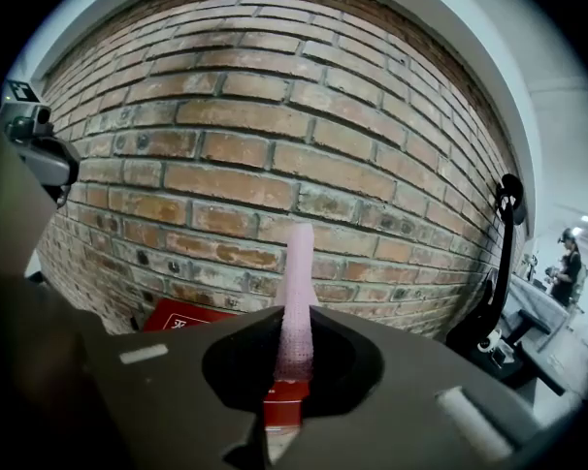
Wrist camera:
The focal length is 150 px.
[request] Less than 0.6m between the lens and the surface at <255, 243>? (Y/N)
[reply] Y
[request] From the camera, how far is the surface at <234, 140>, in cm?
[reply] I'd estimate 20cm.
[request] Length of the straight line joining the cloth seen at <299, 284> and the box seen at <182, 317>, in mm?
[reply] roughly 286mm
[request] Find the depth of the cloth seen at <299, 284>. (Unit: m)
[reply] 0.09m.
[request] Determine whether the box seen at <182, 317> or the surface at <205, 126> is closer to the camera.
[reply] The surface at <205, 126>, it seems.
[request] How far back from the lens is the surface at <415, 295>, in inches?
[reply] 14in.
